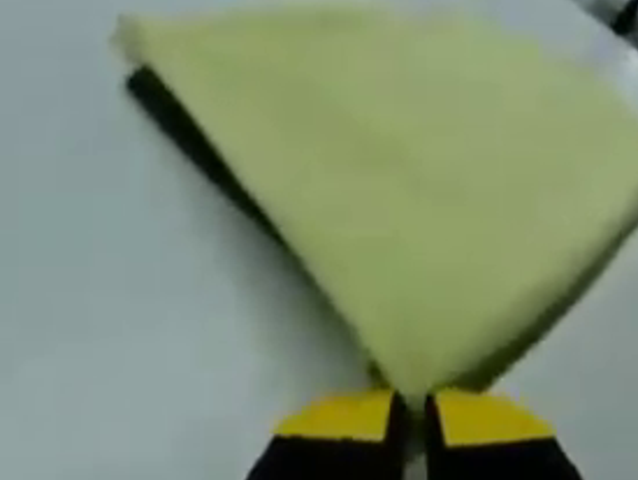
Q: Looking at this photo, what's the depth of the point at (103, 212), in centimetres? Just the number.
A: 14.2
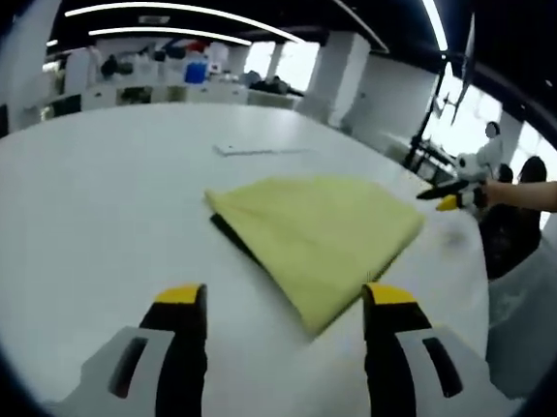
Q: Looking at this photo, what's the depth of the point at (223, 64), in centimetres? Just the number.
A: 445.4
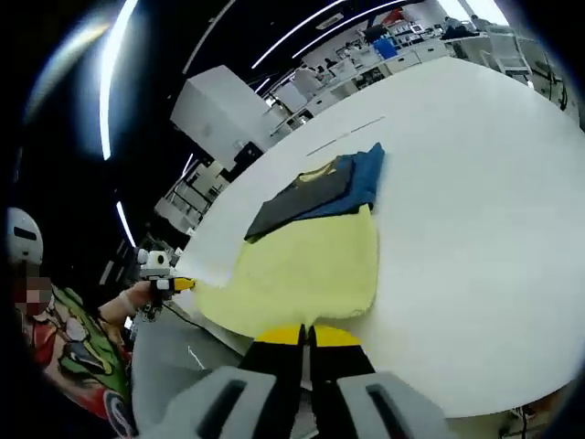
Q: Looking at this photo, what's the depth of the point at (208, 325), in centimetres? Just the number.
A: 38.3
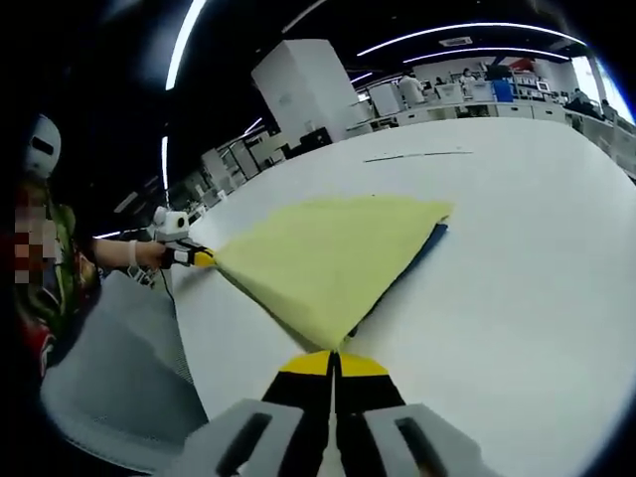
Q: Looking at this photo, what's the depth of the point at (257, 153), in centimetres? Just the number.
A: 507.0
